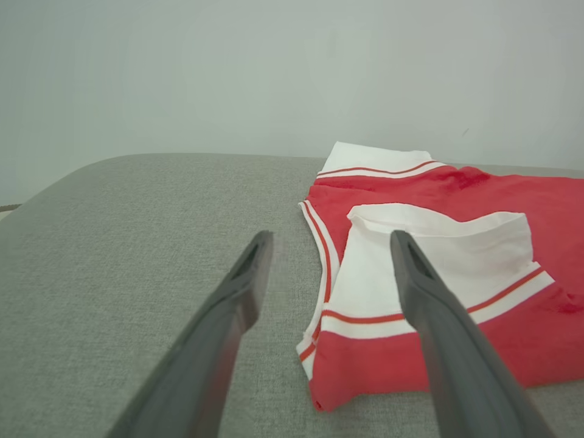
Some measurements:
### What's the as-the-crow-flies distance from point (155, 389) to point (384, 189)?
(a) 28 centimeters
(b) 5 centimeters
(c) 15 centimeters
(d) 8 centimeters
a

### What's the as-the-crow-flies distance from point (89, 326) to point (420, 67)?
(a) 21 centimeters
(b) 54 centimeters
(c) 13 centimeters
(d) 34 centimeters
b

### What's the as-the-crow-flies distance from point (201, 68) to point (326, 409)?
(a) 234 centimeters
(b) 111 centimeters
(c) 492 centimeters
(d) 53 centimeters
d

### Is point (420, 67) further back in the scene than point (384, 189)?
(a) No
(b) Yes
b

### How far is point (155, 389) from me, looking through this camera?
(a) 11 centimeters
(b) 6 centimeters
b

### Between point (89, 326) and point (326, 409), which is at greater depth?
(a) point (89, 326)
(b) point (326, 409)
a

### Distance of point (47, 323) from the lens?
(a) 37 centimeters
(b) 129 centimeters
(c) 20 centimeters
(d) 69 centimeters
c

